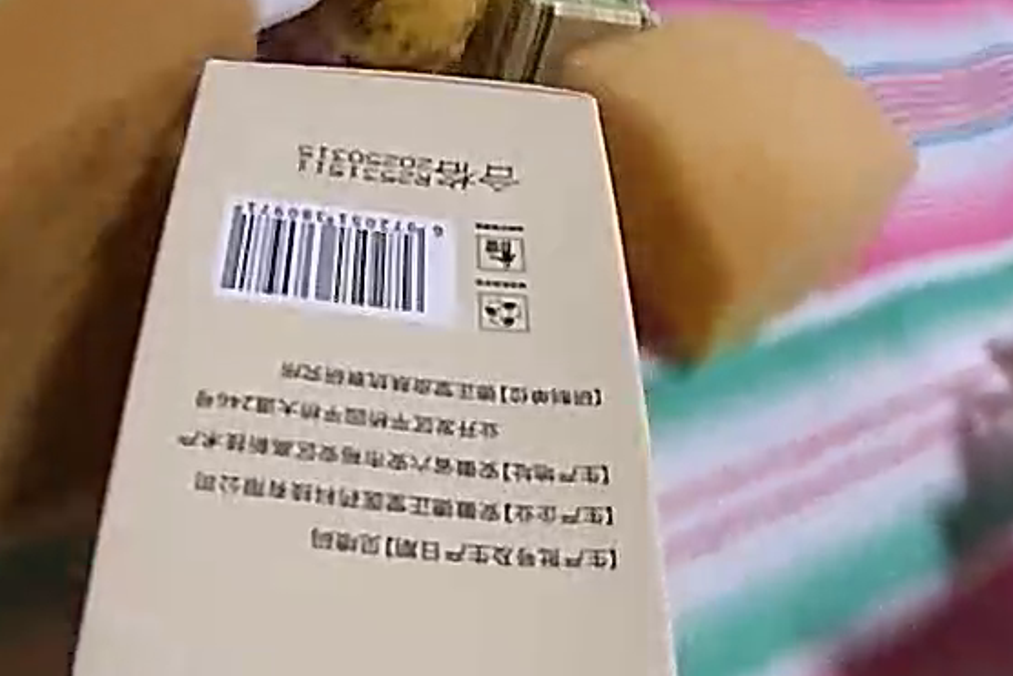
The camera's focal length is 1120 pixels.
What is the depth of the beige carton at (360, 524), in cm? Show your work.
Physical size ≈ 5.0 cm
Edges: (102, 501), (661, 552)
Size in pixels = √((661 - 102)² + (552 - 501)²) = 561 px
Distance from the camera = focal length × physical size / size in pixels = 1120 × 5.0 / 561 = 10.0 cm
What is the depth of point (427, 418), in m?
0.105
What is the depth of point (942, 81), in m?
0.300
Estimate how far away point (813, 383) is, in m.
0.201
